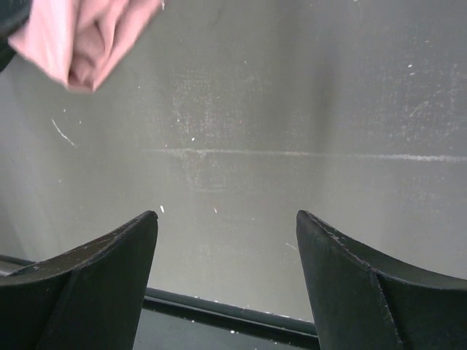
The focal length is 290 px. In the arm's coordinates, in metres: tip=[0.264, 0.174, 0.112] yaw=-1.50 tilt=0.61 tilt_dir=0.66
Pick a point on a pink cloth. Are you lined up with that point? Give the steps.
Pink cloth: at (76, 39)
Spot straight below the gripper: (271, 160)
Offset right in the image ≈ -0.150 m
Offset up in the image ≈ 0.091 m
Image right, in the arm's axes = (cos(yaw), sin(yaw)) = (cos(-1.50), sin(-1.50)) = (0.071, -0.997)
Image up, in the arm's axes = (-sin(yaw), cos(yaw)) = (0.997, 0.071)
Move = offset right × image right + offset up × image up = -0.150 × (0.071, -0.997) + 0.091 × (0.997, 0.071) = (0.080, 0.156) m
Goal = tip + move = (0.264, 0.174) + (0.080, 0.156) = (0.344, 0.330) m
Length of the move = √(0.080² + 0.156²) = 0.175 m
Lined up (within 0.02 m)? 0.175 ≥ 0.02, so no
